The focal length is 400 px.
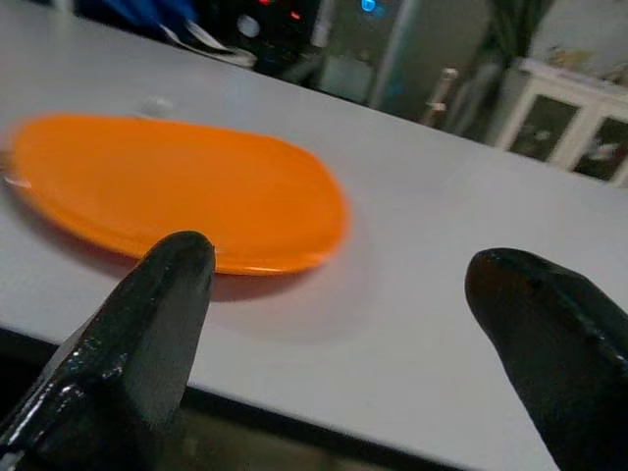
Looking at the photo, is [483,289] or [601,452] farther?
[483,289]

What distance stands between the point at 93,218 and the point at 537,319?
20.7 centimetres

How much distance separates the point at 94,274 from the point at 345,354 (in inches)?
4.93

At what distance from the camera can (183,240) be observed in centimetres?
8.7

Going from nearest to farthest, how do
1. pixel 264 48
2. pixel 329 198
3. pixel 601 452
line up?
1. pixel 601 452
2. pixel 329 198
3. pixel 264 48

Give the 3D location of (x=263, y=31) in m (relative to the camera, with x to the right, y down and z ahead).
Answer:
(-0.143, -0.558, 1.108)

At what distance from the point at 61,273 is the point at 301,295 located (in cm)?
11.6

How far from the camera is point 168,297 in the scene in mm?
70

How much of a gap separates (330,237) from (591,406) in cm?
19.4

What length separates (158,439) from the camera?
0.067 meters

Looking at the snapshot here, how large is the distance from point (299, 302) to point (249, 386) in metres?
0.058

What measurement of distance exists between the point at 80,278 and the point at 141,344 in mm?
148

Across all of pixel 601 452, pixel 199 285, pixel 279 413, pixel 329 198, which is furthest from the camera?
pixel 329 198

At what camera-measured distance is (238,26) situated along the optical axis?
3.519ft

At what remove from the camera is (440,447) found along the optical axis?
0.162 meters

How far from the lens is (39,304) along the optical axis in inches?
6.59

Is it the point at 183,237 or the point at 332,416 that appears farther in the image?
the point at 332,416

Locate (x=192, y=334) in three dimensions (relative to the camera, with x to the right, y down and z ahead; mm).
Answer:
(-26, 22, 84)

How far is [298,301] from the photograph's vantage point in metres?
0.213

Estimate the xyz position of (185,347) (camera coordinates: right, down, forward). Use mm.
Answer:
(-26, 23, 79)

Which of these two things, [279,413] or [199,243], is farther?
[279,413]

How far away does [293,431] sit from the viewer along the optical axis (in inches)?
6.40

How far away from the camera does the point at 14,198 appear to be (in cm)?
21.5
